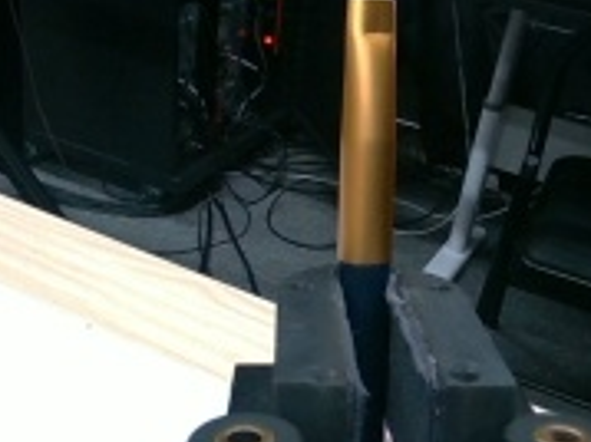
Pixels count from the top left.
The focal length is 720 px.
does the brush located at x=364, y=140 sit further than 0.053 metres away from the lens Answer: yes
camera to the point at x=54, y=87 distance pls
Report lengths in metres. Leave out the unit. Answer: 1.67
distance from the point at x=473, y=222 to the brush located at x=364, y=140? Report lengths in metres. Leave out the unit. Answer: 1.72
closer to camera: the point at x=262, y=90 or the point at x=57, y=183? Answer: point at x=57, y=183
From the camera, how far is the point at x=473, y=222? Report lengths in metres. Leave out the unit. Answer: 1.75
Is the point at x=259, y=262 farther from the camera than the point at x=249, y=87, or is it the other way around? Answer: point at x=249, y=87
How far apart, point to point, are the point at x=57, y=183 and the point at x=54, y=87? Report lengths in metres. Leave out the unit. Answer: 0.25
